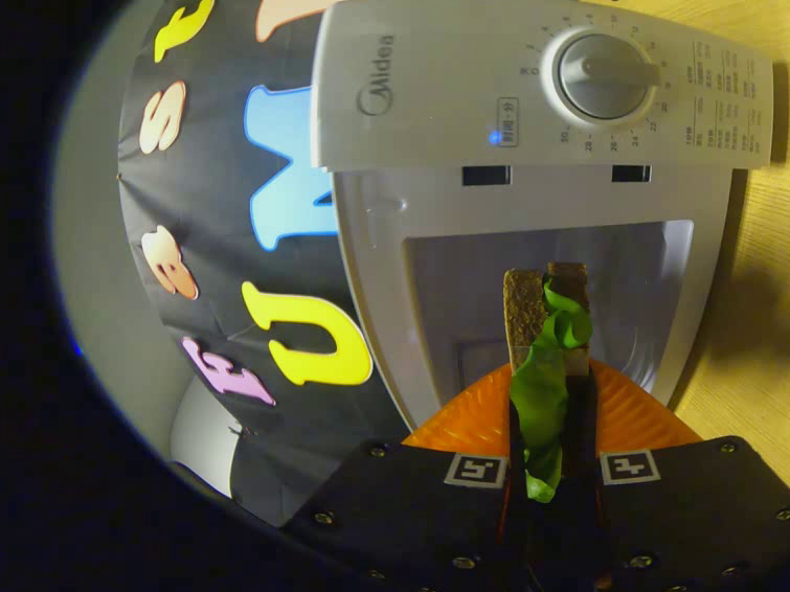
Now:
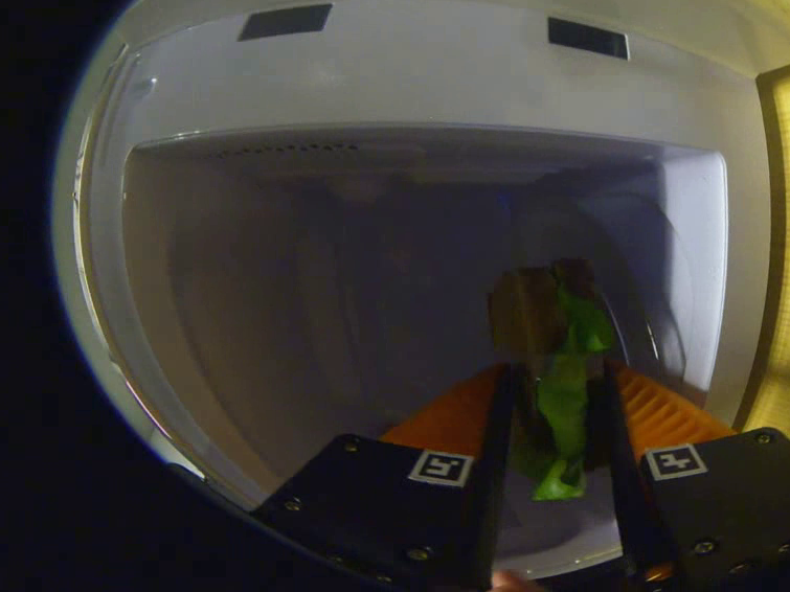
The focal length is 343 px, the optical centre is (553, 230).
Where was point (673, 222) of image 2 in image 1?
[667, 242]
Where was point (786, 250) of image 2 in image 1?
[732, 260]
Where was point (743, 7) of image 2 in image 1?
[719, 160]
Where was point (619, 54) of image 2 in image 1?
[646, 179]
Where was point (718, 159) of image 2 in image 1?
[691, 222]
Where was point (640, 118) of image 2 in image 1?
[651, 213]
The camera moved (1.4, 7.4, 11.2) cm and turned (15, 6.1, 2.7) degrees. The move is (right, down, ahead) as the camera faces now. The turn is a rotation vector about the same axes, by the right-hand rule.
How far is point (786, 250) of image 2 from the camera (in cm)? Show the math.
Match in image 1: (732, 260)
Lens distortion: too large to triangulate
Estimated depth ≈ 12.6 cm
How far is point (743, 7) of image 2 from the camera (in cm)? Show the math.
Match in image 1: (719, 160)
Lens distortion: too large to triangulate
Estimated depth ≈ 6.7 cm
